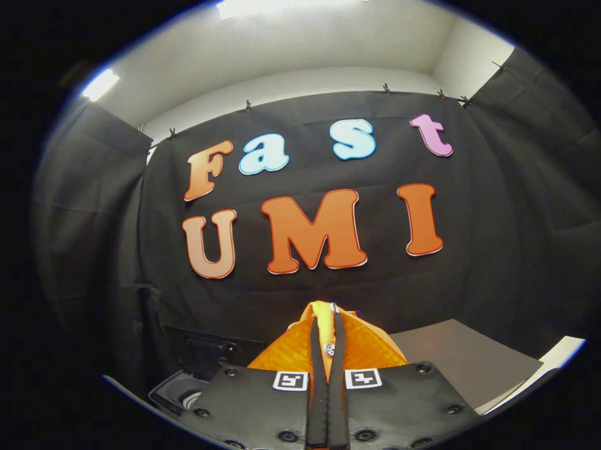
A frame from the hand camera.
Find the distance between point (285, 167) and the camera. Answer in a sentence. Point (285, 167) appears at a camera distance of 86.4 cm.
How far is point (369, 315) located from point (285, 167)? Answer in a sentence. distance from point (369, 315) to point (285, 167) is roughly 77.4 cm
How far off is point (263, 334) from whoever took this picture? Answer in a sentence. Point (263, 334) sits 74.5 cm from the camera.
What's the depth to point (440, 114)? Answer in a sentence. In this image, the depth of point (440, 114) is roughly 77.3 cm.
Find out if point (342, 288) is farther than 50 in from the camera No.
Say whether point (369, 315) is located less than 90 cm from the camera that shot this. Yes.
